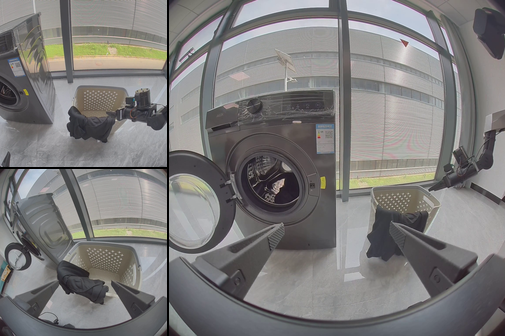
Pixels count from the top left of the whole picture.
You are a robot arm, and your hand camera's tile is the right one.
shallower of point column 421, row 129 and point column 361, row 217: point column 361, row 217
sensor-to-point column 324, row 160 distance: 0.432 m
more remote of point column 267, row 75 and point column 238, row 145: point column 267, row 75
